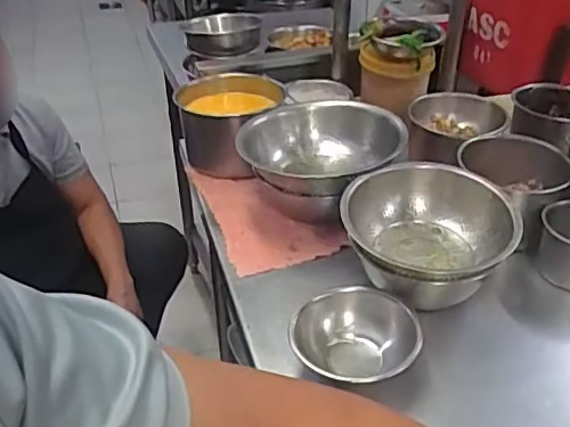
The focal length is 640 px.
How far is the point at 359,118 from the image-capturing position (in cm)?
101.4

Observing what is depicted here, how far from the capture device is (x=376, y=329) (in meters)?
0.765

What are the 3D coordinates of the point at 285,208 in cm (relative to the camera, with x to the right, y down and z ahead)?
(0.1, -0.7, 95.7)

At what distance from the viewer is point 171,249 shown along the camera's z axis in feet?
5.267

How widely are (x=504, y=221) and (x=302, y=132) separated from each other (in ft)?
1.195

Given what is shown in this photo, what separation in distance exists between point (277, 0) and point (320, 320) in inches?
77.62

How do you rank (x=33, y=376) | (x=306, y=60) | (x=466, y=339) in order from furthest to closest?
1. (x=306, y=60)
2. (x=466, y=339)
3. (x=33, y=376)

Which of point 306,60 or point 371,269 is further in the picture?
point 306,60

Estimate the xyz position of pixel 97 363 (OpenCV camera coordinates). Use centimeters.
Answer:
(-8.2, 6.6, 28.6)

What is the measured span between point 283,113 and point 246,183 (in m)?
0.130

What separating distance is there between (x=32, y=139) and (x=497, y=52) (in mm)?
1656

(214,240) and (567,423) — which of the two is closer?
(567,423)

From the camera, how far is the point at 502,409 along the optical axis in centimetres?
69.2

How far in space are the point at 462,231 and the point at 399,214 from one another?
3.52 inches

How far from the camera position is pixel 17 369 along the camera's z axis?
0.811 feet

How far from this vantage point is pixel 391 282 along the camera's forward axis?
78.1 cm

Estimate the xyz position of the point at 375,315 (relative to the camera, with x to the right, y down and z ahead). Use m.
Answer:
(0.110, 0.124, 0.765)

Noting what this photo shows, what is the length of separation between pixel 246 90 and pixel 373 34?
24.5 centimetres

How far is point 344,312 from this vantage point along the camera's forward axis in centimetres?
77.3

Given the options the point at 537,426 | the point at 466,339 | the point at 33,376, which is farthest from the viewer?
the point at 466,339

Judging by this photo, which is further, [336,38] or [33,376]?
[336,38]

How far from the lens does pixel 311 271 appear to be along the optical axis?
34.94 inches

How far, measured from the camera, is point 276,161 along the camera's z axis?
100.0cm
